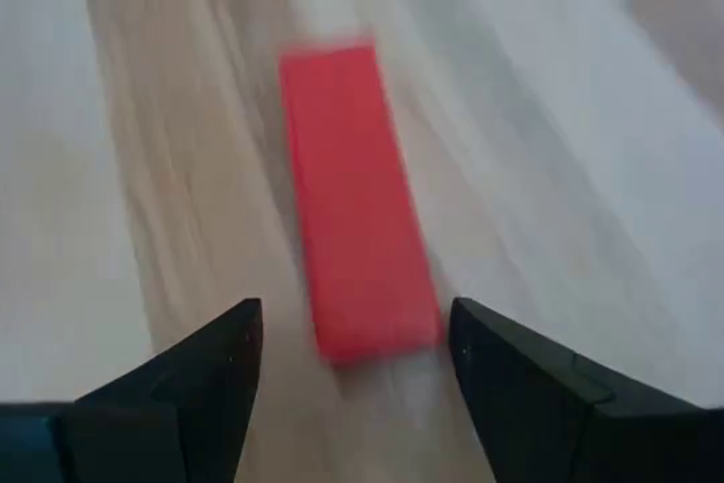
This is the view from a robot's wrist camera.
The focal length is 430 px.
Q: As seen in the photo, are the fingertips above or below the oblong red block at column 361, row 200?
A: below
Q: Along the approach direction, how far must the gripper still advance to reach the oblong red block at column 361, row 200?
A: 1.8 cm
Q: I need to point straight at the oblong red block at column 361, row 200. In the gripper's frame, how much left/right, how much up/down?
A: right by 0.2 cm, then up by 2.5 cm
